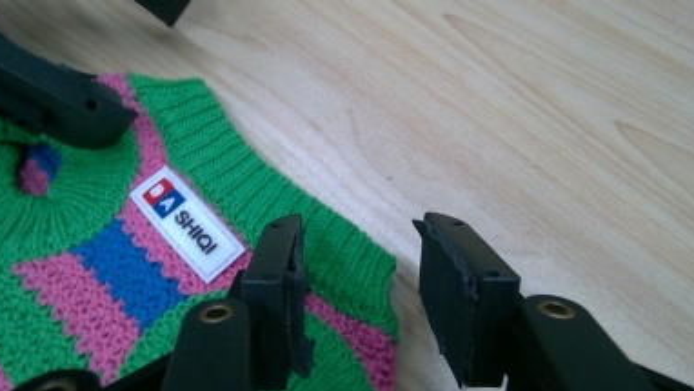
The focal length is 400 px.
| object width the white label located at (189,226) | 1.2 centimeters |
